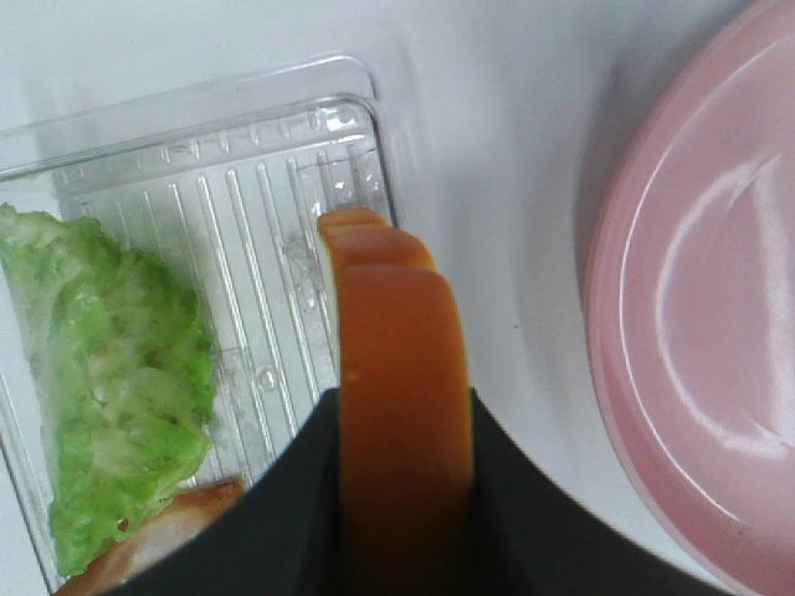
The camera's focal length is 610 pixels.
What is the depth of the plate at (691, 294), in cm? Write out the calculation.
True size ≈ 14.7 cm
Opposite edges: (690, 66), (690, 550)
Size in pixels = 550 - 66 = 484 px
Depth = focal length · true size / size in pixels = 610 · 14.7 / 484 = 18.5 cm
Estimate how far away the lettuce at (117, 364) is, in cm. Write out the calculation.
True size ≈ 10.5 cm
Opposite edges: (90, 218), (146, 517)
Size in pixels = √((146 - 90)² + (517 - 218)²) = 304 px
Depth = focal length · true size / size in pixels = 610 · 10.5 / 304 = 21.1 cm
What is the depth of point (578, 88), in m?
0.204
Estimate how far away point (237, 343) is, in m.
0.228
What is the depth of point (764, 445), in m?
0.211
